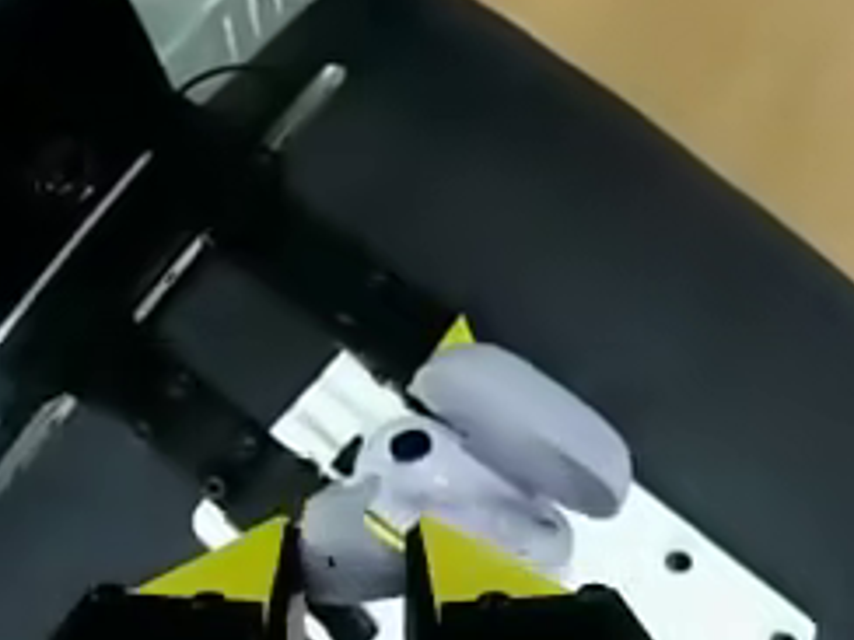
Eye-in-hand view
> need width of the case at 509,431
2.0 centimetres
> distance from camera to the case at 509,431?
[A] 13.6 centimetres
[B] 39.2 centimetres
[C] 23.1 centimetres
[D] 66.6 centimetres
A
